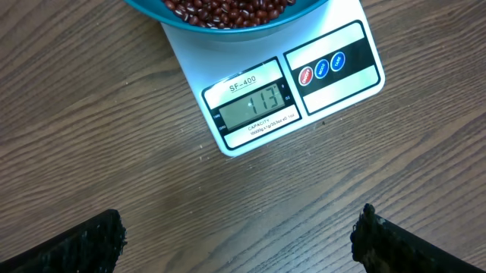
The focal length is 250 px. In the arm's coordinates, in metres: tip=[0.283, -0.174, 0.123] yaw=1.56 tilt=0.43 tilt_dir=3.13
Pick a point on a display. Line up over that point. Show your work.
Display: at (263, 101)
Where the gripper would land: (243, 170)
Gap right in the picture ≈ 0.017 m
Gap up in the picture ≈ 0.060 m
Picture right, in the arm's axes = (cos(yaw), sin(yaw)) = (cos(1.56), sin(1.56)) = (0.011, 1.000)
Picture up, in the arm's axes = (-sin(yaw), cos(yaw)) = (-1.000, 0.011)
Move = gap right × picture right + gap up × picture up = 0.017 × (0.011, 1.000) + 0.060 × (-1.000, 0.011) = (-0.060, 0.018) m
New position = tip + move = (0.283, -0.174) + (-0.060, 0.018) = (0.223, -0.156) m
Distance to move = √((-0.060)² + 0.018²) = 0.063 m
Lined up before the move (within 0.02 m)? 0.063 ≥ 0.02, so no
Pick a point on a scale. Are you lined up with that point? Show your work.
Scale: at (272, 82)
Where the gripper would land: (243, 170)
Gap right in the picture ≈ 0.024 m
Gap up in the picture ≈ 0.076 m
Picture right, in the arm's axes = (cos(yaw), sin(yaw)) = (cos(1.56), sin(1.56)) = (0.011, 1.000)
Picture up, in the arm's axes = (-sin(yaw), cos(yaw)) = (-1.000, 0.011)
Move = gap right × picture right + gap up × picture up = 0.024 × (0.011, 1.000) + 0.076 × (-1.000, 0.011) = (-0.076, 0.025) m
New position = tip + move = (0.283, -0.174) + (-0.076, 0.025) = (0.207, -0.149) m
Distance to move = √((-0.076)² + 0.025²) = 0.080 m
Lined up (within 0.02 m)? 0.080 ≥ 0.02, so no
